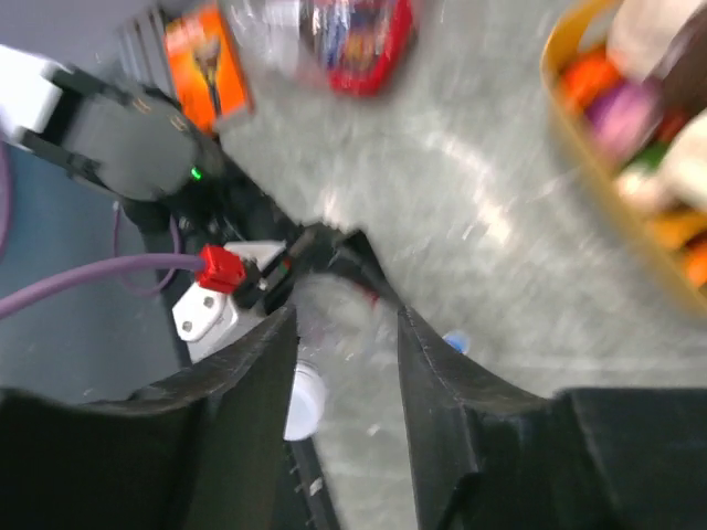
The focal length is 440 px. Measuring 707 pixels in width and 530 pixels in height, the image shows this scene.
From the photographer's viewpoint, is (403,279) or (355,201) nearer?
(403,279)

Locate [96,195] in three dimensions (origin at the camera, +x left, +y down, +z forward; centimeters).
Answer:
(41.6, -10.5, 67.6)

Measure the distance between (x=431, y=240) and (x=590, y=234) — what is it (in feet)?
0.547

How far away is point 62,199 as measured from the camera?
0.700 meters

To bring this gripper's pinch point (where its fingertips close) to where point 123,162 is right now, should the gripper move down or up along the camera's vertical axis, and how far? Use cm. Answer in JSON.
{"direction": "up", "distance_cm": 7.1}

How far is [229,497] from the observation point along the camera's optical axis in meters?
0.076

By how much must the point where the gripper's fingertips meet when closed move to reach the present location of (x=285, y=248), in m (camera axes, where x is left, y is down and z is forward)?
(0.042, -0.027, 0.119)

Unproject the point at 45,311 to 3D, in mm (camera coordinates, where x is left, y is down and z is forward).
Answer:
(496, 78, 675)

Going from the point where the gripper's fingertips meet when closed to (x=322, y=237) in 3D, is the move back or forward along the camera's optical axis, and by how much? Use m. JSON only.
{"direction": "forward", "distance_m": 0.122}

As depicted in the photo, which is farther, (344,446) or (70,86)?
(344,446)

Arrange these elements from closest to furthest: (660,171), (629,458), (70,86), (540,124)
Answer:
(629,458) → (70,86) → (660,171) → (540,124)

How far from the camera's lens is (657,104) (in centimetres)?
36.3

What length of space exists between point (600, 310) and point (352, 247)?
0.290 meters

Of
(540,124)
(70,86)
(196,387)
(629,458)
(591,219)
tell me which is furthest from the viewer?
(540,124)

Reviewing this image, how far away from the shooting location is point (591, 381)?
0.430 metres

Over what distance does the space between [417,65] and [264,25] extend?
204mm

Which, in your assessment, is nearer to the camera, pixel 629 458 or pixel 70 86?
pixel 629 458

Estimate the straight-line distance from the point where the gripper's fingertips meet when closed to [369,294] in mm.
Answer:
178

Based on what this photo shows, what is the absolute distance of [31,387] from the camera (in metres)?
0.662

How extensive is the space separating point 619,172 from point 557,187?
0.087 m

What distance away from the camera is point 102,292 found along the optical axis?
2.107 ft

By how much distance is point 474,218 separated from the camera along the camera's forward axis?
1.611 ft

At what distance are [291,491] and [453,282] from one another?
0.310 metres

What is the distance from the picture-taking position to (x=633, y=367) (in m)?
0.421

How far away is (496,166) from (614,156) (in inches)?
5.50

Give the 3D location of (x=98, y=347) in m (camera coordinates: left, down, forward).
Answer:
(0.384, 0.124, 0.629)

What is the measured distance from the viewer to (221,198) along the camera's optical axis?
29.2 cm
